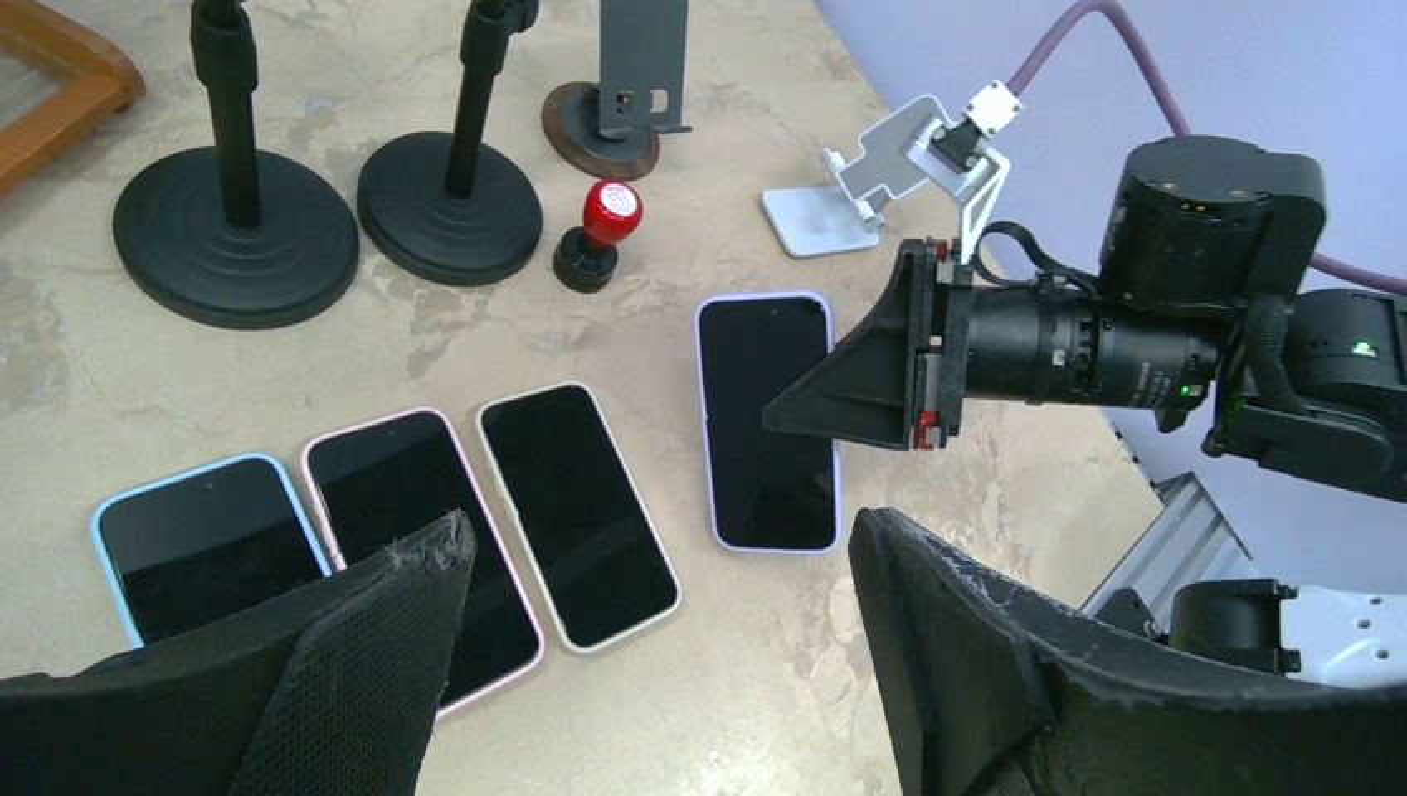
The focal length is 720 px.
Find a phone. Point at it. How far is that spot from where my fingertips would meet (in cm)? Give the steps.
Where the fingertips would meet: at (676, 525), depth ~ 14.8 cm
Phone: at (603, 567), depth ~ 39.5 cm
Forward = object depth - fingertip depth = 39.5 - 14.8 = 24.7 cm
Right of the fingertips ~ -5.4 cm
Down from the fingertips ~ 6.5 cm
Distance = sqrt(forward**2 + right**2 + down**2) = sqrt(24.7**2 + (-5.4)**2 + 6.5**2) = 26.1 cm
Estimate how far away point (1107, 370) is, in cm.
32.0
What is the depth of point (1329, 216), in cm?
55.9
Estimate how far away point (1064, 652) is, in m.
0.076
